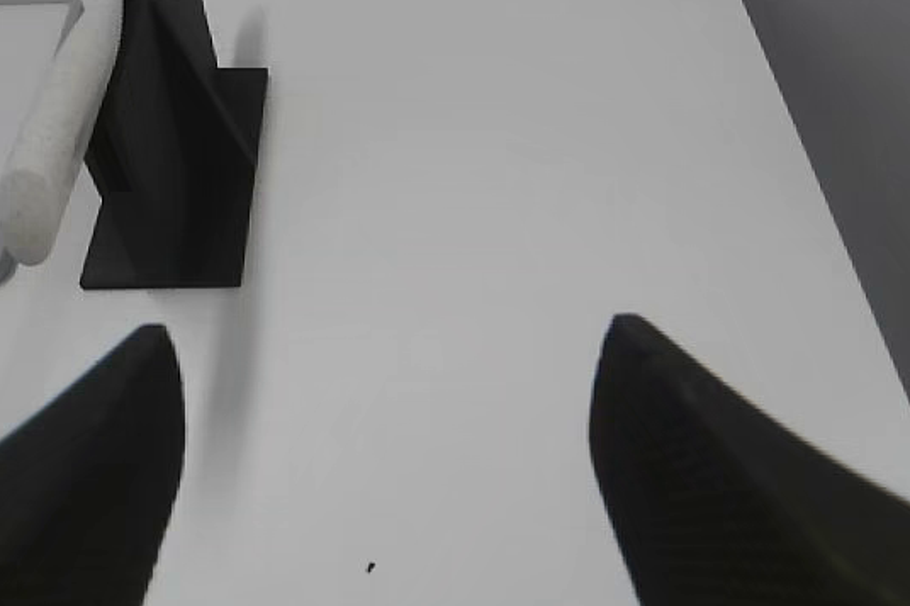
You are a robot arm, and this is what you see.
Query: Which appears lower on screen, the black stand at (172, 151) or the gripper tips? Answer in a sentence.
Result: The gripper tips are lower in the picture.
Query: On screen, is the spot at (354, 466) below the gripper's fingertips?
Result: Yes.
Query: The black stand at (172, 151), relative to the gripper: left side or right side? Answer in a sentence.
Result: For alignment with the black stand at (172, 151), the direction of travel is left.
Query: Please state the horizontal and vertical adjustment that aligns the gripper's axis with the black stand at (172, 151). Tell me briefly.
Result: Go 99 mm to the left and 63 mm down.
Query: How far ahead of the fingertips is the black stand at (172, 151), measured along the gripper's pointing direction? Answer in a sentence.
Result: The along-axis distance from the fingertips to the black stand at (172, 151) works out to 276 mm.
